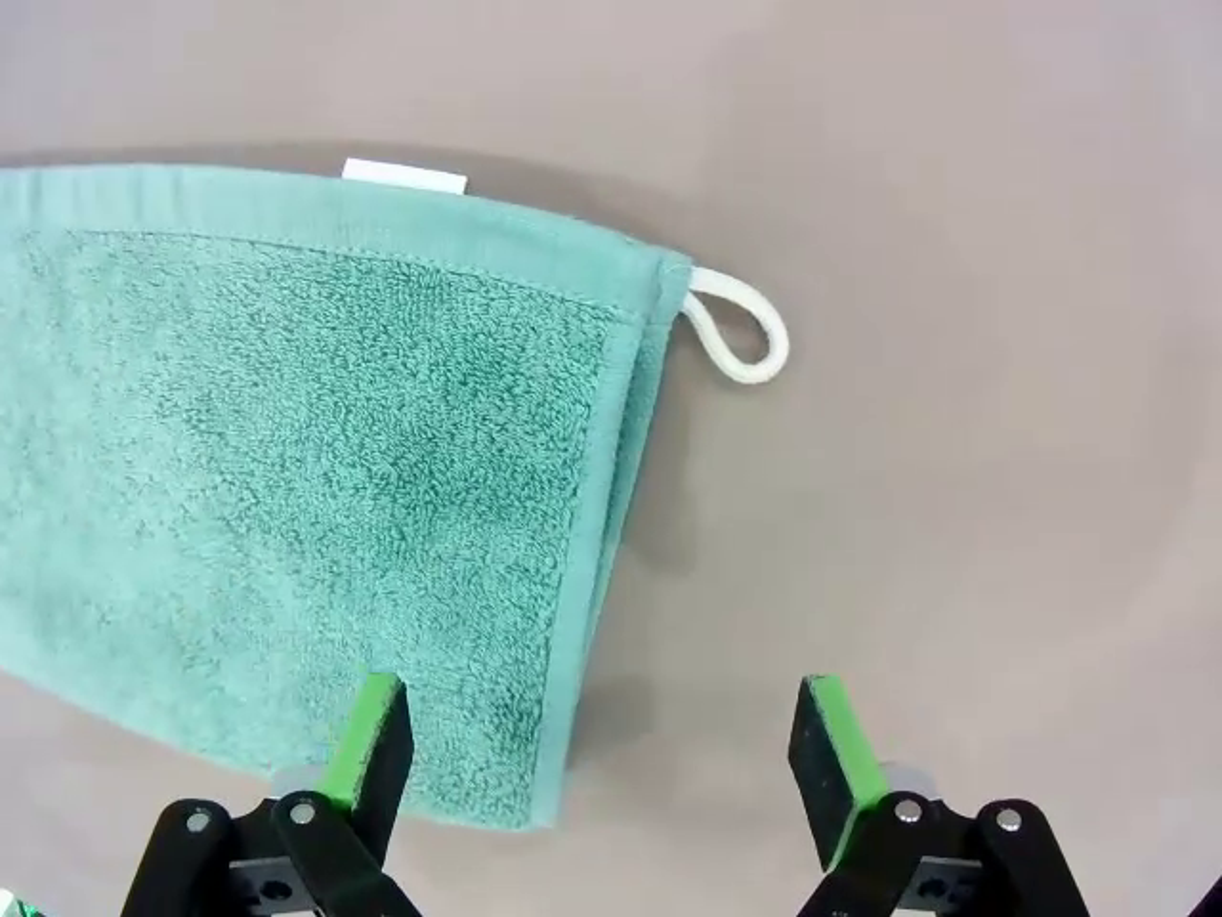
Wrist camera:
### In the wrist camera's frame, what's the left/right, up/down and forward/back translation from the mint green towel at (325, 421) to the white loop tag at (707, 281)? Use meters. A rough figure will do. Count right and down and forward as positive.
[+0.09, -0.03, -0.01]

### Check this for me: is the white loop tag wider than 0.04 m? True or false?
false

